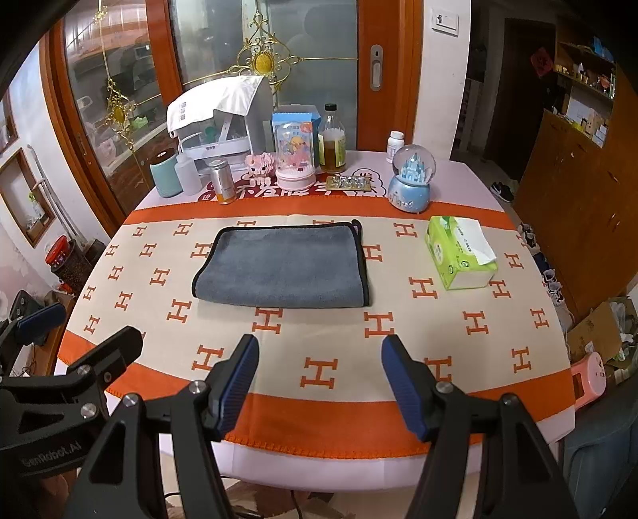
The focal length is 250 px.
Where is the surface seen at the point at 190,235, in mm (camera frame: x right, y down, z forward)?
(-308, -92, 517)

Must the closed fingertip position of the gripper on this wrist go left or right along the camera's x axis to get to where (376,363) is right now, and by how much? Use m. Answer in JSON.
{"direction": "right", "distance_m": 0.079}

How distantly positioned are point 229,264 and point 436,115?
2.560ft

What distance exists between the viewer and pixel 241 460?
242 mm

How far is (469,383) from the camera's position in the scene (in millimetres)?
289

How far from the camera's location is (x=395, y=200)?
0.52m

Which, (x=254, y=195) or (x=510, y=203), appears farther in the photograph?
(x=510, y=203)

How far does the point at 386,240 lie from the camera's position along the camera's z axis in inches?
18.70

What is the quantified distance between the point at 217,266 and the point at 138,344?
1.119 feet

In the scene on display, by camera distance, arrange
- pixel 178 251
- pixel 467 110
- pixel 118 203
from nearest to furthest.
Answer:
1. pixel 178 251
2. pixel 118 203
3. pixel 467 110

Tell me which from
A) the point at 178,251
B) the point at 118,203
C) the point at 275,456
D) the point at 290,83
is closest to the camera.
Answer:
the point at 275,456

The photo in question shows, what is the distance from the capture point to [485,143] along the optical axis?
2.50m

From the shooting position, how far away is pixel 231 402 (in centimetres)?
8.0

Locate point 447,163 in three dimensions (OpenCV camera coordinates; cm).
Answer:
(45.0, -39.4, 71.5)

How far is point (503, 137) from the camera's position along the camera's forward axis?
2.12 meters

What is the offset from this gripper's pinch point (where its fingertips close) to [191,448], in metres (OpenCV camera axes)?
(-0.040, 0.016, -0.077)

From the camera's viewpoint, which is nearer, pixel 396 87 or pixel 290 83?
pixel 396 87

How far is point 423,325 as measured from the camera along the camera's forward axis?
358 millimetres

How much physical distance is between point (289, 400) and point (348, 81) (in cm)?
87.2

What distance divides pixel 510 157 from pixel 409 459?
3419 millimetres

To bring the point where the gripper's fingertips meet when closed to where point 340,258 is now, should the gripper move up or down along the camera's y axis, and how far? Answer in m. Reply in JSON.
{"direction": "up", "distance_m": 0.065}

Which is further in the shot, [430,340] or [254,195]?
[254,195]

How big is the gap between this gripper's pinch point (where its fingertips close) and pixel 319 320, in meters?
0.25

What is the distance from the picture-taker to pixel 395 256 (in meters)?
0.45

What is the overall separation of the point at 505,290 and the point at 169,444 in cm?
64.6

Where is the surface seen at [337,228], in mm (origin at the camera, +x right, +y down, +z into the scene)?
(34, -89, 475)

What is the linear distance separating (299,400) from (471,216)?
566 mm
